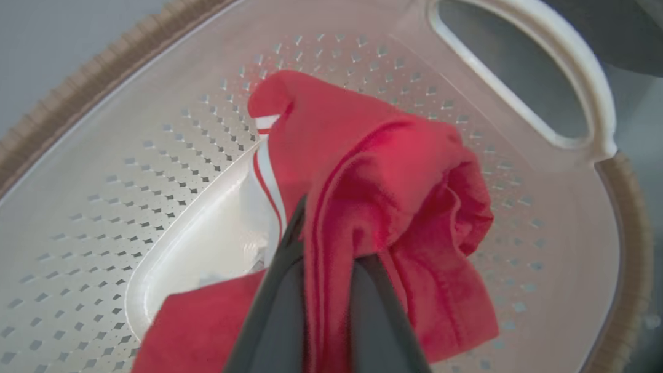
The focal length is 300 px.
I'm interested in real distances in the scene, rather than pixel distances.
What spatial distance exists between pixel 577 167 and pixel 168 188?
0.750 feet

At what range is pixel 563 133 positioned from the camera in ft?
0.483

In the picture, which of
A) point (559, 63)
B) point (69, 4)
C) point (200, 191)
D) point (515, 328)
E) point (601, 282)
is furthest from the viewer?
point (69, 4)

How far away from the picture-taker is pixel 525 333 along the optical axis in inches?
6.67

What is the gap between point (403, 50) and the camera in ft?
0.551

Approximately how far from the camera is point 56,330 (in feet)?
0.491

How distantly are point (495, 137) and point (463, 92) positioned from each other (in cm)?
3.3

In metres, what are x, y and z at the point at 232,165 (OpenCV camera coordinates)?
(-0.077, -0.016, 0.232)

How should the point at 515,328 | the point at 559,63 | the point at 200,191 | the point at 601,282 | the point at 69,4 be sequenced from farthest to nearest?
the point at 69,4 > the point at 200,191 > the point at 515,328 > the point at 601,282 > the point at 559,63

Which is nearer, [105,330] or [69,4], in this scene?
[105,330]

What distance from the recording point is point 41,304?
13.9cm

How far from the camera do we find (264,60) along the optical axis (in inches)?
6.35

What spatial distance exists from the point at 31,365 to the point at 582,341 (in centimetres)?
26.9

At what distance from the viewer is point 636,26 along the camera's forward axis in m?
0.218

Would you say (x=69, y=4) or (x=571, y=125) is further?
(x=69, y=4)

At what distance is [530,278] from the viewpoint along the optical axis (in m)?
0.184

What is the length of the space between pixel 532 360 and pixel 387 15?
0.633ft

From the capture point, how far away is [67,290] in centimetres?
15.3

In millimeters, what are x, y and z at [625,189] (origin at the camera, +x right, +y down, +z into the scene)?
(136, 2, 139)

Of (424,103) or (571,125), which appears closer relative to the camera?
(571,125)

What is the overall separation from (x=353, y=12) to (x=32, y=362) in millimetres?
239

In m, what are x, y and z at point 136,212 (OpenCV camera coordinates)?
(-0.116, 0.016, 0.173)

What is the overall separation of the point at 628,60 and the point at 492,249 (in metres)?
0.206
